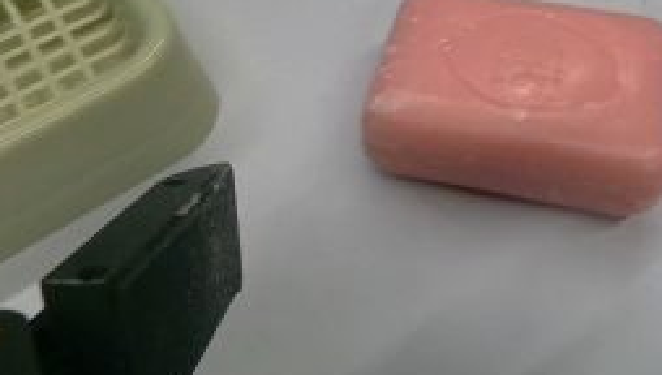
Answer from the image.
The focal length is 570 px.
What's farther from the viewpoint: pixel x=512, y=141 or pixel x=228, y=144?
Pixel x=228, y=144.
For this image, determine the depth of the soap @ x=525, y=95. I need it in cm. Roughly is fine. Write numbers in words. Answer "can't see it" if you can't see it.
Thirteen centimetres.
